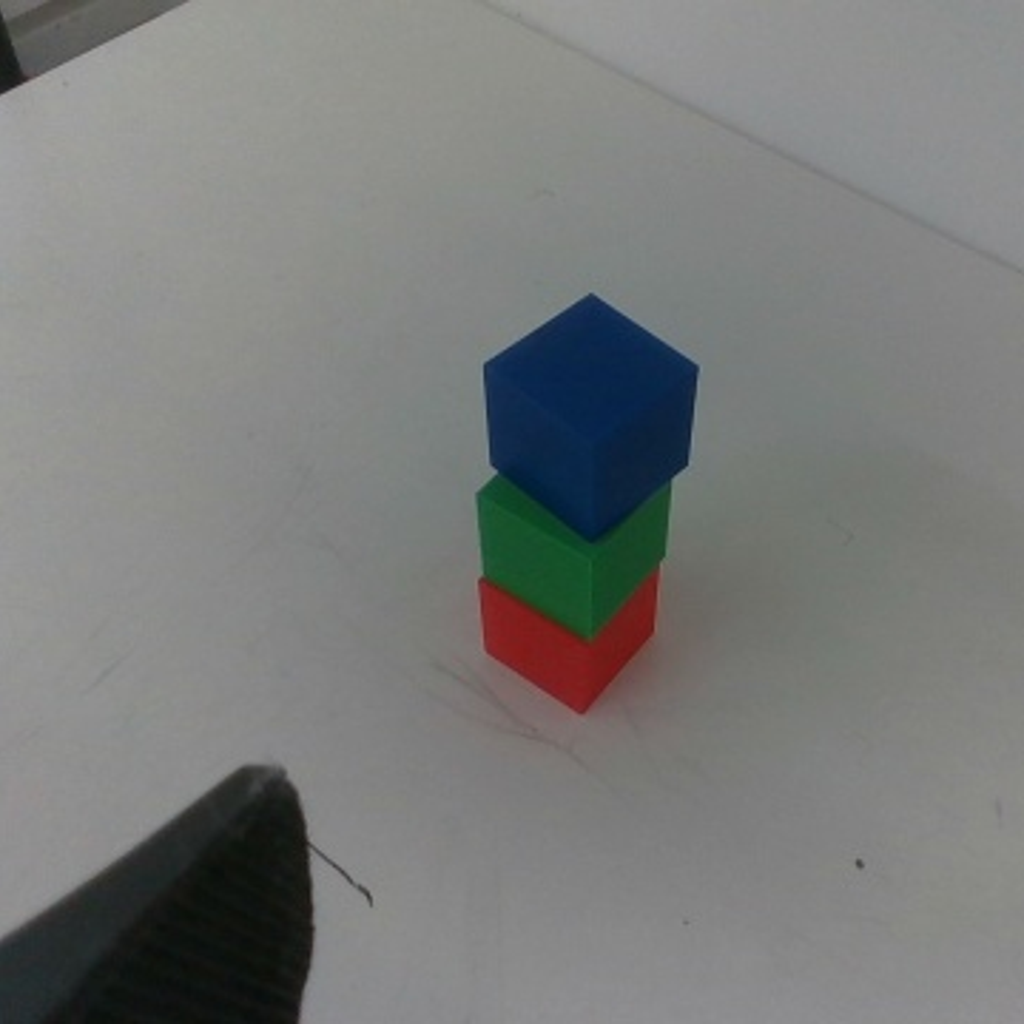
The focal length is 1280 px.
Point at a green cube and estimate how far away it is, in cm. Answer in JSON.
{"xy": [573, 578], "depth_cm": 44.7}
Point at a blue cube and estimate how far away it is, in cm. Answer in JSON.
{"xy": [587, 385], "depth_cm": 40.5}
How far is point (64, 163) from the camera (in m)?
0.713
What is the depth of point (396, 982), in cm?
44.7
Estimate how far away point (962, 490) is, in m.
0.602
